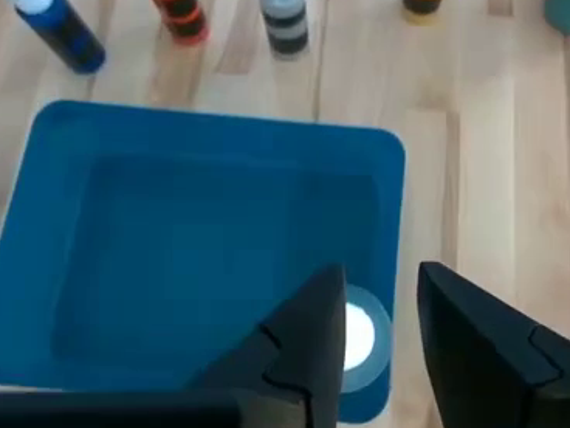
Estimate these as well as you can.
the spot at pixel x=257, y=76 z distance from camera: 429 mm
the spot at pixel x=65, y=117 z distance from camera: 374 mm
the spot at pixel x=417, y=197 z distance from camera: 388 mm
